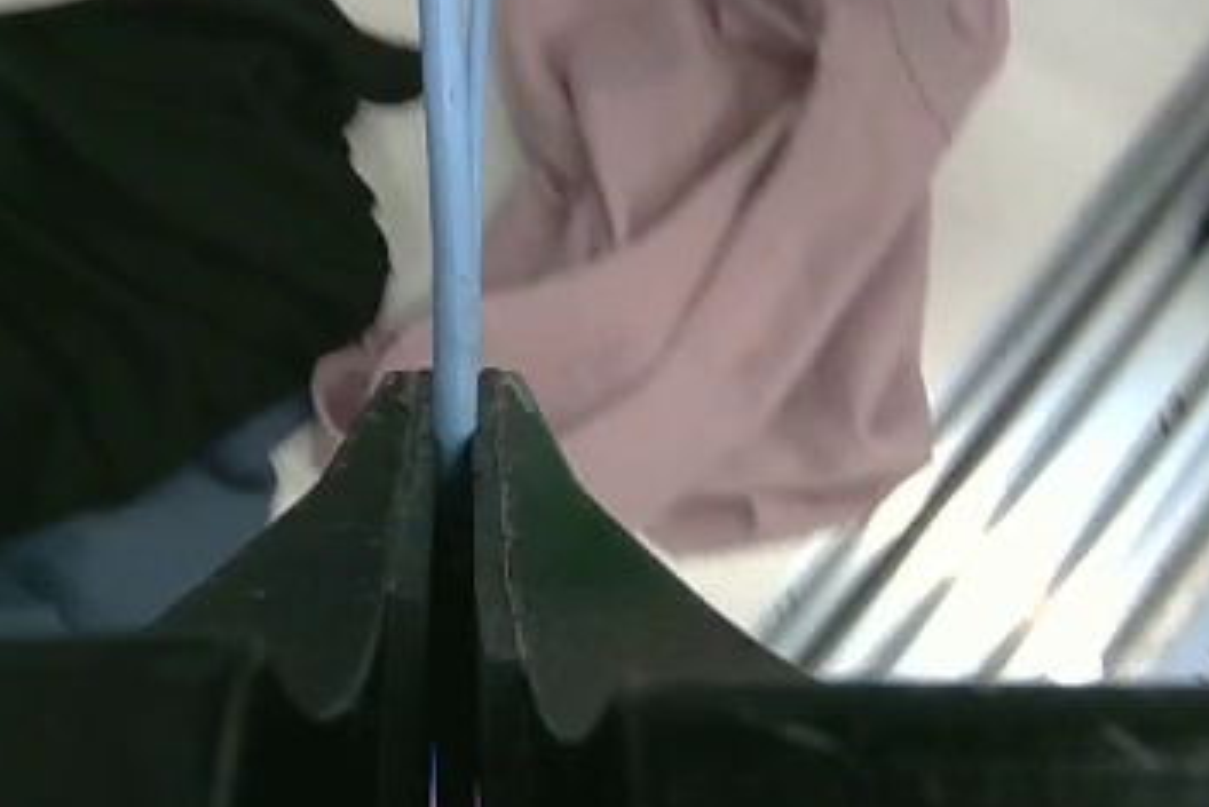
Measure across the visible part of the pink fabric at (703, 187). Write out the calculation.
True span ≈ 14.5 cm
Edge pixels: (527, 154), (929, 230)
Apparent span = √((929 − 527)² + (230 − 154)²) = 409 px
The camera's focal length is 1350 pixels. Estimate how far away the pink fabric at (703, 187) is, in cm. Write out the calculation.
Distance from the camera = focal length × true span / apparent span = 1350 × 14.5 / 409 = 47.9 cm
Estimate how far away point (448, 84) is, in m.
0.131
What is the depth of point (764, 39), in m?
0.482
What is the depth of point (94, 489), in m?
0.430
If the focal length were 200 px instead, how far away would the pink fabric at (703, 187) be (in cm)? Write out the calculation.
Distance from the camera = focal length × true span / apparent span = 200 × 14.5 / 409 = 7.1 cm
